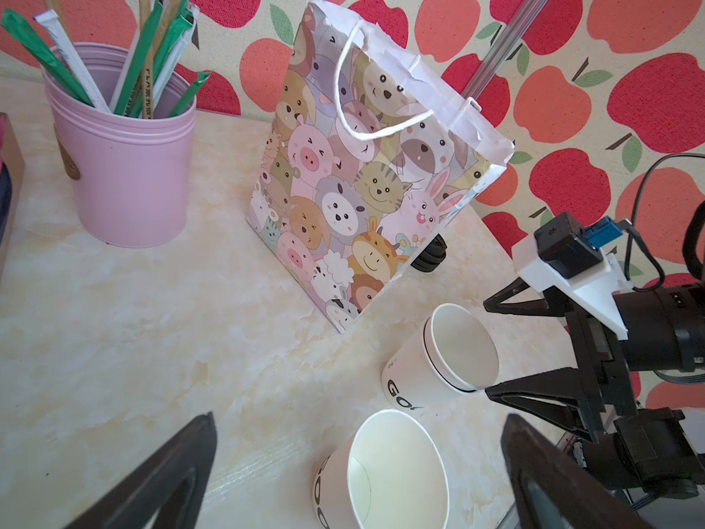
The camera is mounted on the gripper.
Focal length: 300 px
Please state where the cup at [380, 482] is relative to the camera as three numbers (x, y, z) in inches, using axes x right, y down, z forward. [0.9, 8.7, 12.3]
